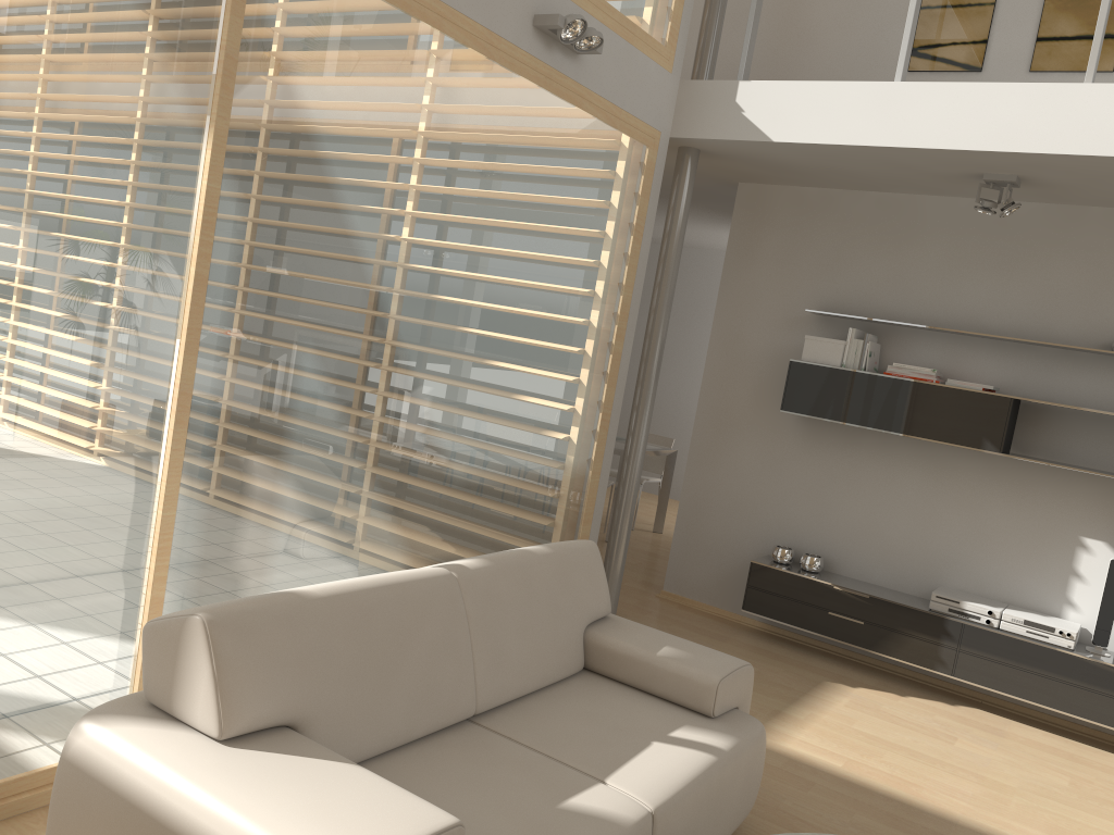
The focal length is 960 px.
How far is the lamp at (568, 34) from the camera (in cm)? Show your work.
Endpoints: (536, 14), (601, 50)
Physical size ≈ 31.6 cm
Apparent size = √((601 − 536)² + (50 − 14)²) = 74 px
Depth = focal length × physical size ÷ apparent size = 960 × 31.6 ÷ 74 = 409.9 cm
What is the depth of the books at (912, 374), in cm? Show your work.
Endpoints: (887, 368), (939, 377)
Physical size ≈ 29.0 cm
Apparent size = √((939 − 887)² + (377 − 368)²) = 53 px
Depth = focal length × physical size ÷ apparent size = 960 × 29.0 ÷ 53 = 525.3 cm
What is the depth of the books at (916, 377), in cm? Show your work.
Endpoints: (882, 373), (942, 381)
Physical size ≈ 33.6 cm
Apparent size = √((942 − 882)² + (381 − 373)²) = 61 px
Depth = focal length × physical size ÷ apparent size = 960 × 33.6 ÷ 61 = 528.8 cm
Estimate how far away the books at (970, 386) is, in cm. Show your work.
Endpoints: (945, 382), (995, 390)
Physical size ≈ 27.0 cm
Apparent size = √((995 − 945)² + (390 − 382)²) = 51 px
Depth = focal length × physical size ÷ apparent size = 960 × 27.0 ÷ 51 = 508.2 cm
